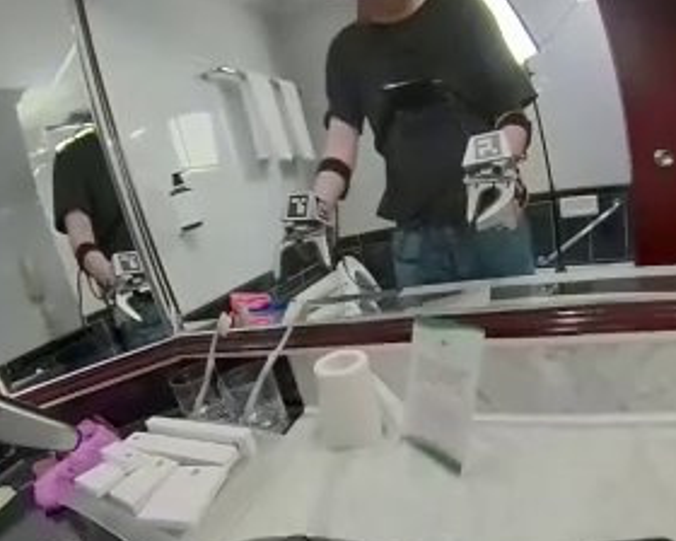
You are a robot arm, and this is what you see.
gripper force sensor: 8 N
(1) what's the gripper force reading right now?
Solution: The gripper force sensor reads 8 N.
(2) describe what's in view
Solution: A bathroom counter with toiletries, two glasses and a white roll sits below a mirror reflecting a person in a black t-shirt holding two grippers.
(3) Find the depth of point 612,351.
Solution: ~31.4cm
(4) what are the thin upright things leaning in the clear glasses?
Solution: toothbrushes
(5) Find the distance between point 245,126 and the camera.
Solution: ~138.8cm
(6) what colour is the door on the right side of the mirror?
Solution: dark red
